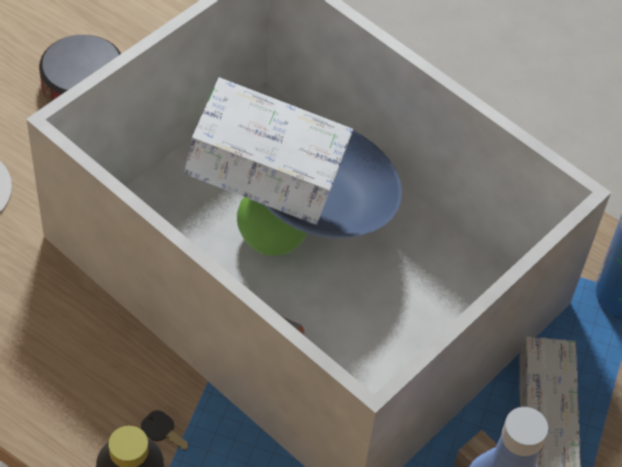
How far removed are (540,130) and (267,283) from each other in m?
1.27

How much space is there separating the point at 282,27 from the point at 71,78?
8.53 inches

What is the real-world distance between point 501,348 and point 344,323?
0.15m

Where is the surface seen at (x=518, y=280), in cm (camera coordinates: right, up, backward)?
(16.8, -3.8, -119.3)

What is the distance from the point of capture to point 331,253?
4.590 feet

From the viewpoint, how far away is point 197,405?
1298mm

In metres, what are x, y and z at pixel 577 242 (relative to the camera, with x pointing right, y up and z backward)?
(0.229, -0.008, -1.266)

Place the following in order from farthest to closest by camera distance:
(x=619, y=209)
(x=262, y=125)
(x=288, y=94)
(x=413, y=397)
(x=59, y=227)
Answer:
(x=619, y=209), (x=288, y=94), (x=59, y=227), (x=262, y=125), (x=413, y=397)

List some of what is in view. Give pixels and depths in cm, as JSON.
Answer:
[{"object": "key", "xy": [161, 428], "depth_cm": 127.8}]

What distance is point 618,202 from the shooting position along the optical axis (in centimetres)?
246.2

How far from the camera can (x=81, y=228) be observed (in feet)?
4.31

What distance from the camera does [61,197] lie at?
130.4cm

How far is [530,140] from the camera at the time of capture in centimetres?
127.7

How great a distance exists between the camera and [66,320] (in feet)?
4.40

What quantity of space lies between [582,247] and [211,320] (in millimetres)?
331

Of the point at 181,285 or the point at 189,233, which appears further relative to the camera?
the point at 189,233

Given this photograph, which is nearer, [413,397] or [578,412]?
[413,397]

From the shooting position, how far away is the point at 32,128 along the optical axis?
126.0 cm
